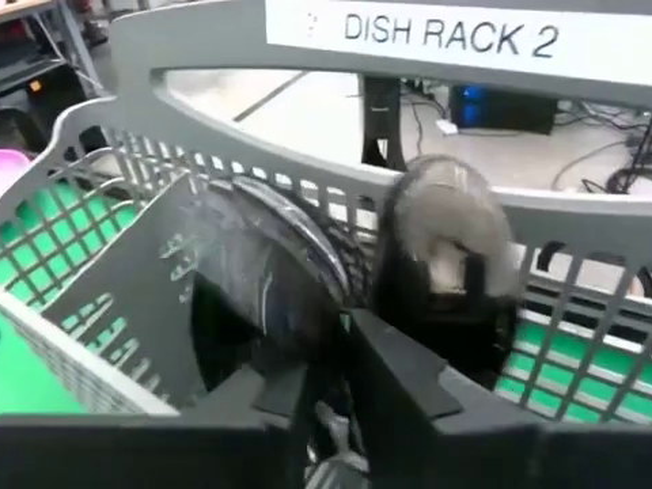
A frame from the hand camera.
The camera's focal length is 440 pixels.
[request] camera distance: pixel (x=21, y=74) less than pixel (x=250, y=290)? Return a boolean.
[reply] False
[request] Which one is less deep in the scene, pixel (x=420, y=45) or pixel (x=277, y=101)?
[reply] pixel (x=420, y=45)
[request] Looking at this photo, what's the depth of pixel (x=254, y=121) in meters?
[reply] 2.63
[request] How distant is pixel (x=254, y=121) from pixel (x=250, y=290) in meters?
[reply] 2.68
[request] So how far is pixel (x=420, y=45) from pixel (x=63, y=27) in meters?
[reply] 3.67
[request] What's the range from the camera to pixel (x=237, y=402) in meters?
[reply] 0.06
